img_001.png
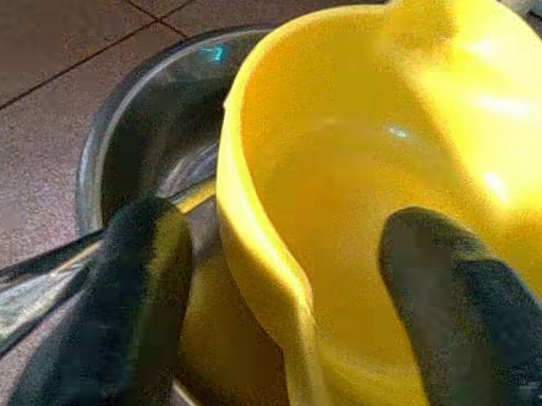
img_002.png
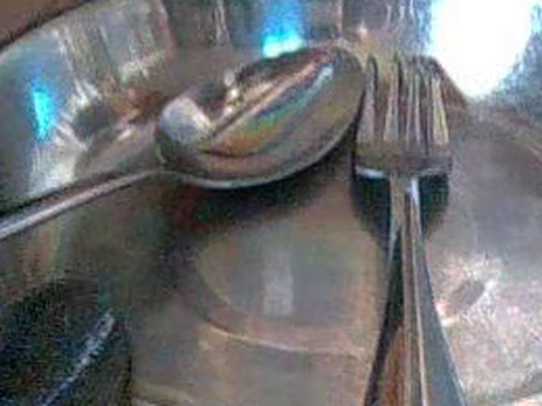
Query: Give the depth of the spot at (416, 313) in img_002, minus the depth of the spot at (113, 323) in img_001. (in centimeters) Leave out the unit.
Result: 6.0
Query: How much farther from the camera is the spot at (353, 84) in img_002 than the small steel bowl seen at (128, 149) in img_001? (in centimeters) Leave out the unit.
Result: 5.3
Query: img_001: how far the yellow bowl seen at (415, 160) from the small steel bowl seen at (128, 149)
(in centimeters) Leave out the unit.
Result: 9.9
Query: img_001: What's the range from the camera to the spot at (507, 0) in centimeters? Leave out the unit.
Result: 23.3
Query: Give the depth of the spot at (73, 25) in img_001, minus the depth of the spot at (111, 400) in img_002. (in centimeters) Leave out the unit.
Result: 10.9
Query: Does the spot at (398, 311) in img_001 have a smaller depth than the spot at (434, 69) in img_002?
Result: Yes.
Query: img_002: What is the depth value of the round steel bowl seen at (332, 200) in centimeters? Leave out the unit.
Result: 18.7
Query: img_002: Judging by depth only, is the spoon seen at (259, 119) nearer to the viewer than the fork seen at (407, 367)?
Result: No.
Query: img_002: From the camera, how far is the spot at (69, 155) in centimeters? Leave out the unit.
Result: 19.0
